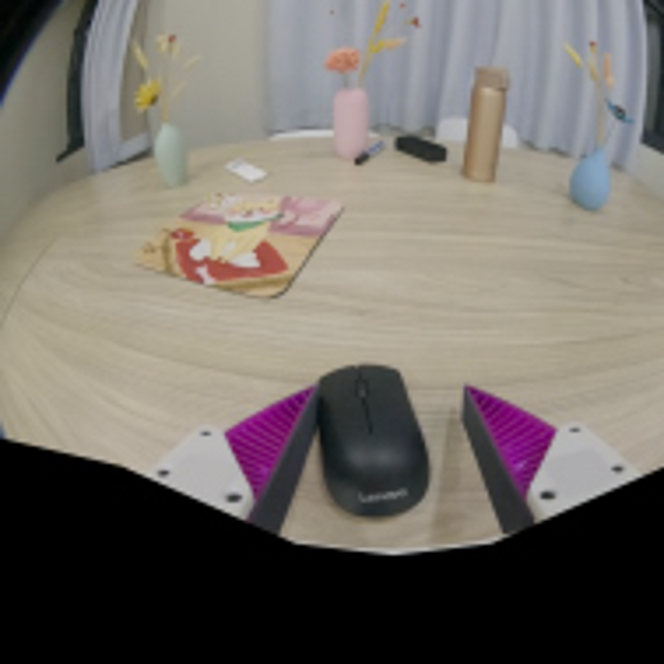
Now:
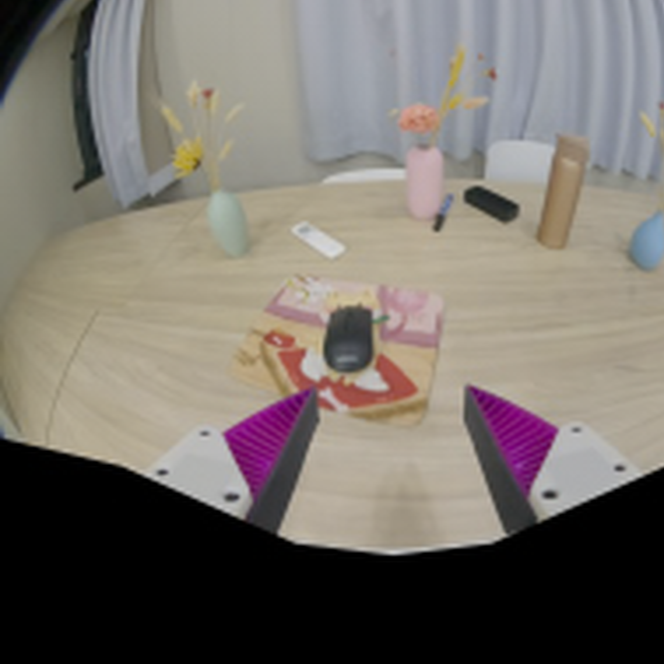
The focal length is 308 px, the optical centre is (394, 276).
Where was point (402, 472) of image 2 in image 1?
[244, 342]
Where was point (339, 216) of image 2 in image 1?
[271, 157]
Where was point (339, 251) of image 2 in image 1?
[259, 176]
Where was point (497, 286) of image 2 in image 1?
[405, 200]
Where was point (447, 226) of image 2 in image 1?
[371, 162]
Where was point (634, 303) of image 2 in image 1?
[570, 231]
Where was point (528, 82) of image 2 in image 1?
[484, 63]
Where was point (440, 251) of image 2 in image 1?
[356, 177]
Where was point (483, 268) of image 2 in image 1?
[394, 189]
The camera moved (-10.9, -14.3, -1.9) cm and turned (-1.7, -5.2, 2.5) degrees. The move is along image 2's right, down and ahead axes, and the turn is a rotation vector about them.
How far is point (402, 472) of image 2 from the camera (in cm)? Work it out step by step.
Same point in image 1: (244, 342)
Lens distortion: too large to triangulate
Depth: about 26.1 cm
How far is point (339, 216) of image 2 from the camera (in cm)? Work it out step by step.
Same point in image 1: (271, 157)
Lens distortion: too large to triangulate
Depth: about 64.3 cm
